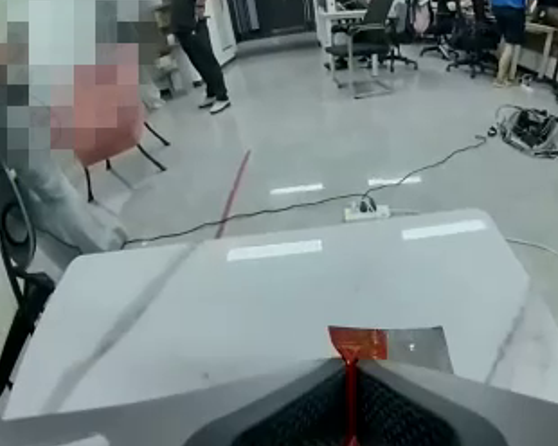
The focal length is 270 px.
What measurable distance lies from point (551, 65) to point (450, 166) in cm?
288.2

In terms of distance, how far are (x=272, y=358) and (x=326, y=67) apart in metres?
3.86

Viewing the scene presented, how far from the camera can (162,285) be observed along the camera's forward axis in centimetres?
52.5

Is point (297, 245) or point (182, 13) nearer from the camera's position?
point (297, 245)

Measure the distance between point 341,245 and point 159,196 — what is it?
149.1cm

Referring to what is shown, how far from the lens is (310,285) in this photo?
443 millimetres

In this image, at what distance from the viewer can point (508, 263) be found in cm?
35.4

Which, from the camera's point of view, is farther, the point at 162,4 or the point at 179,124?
the point at 162,4

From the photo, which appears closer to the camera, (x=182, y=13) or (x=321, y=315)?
(x=321, y=315)

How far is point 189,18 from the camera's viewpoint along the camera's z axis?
215.6 centimetres

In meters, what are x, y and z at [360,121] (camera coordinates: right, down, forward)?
(0.583, -0.765, 1.890)

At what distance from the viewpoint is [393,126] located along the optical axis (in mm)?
1746

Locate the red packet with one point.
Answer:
(366, 346)

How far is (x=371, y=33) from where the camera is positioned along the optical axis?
1.98m

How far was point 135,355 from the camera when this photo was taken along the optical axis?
42.6 centimetres

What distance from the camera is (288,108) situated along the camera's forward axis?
2360mm

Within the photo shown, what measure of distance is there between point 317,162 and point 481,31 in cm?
300.6

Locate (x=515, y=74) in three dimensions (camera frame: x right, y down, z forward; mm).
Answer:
(2908, -1990, 2380)
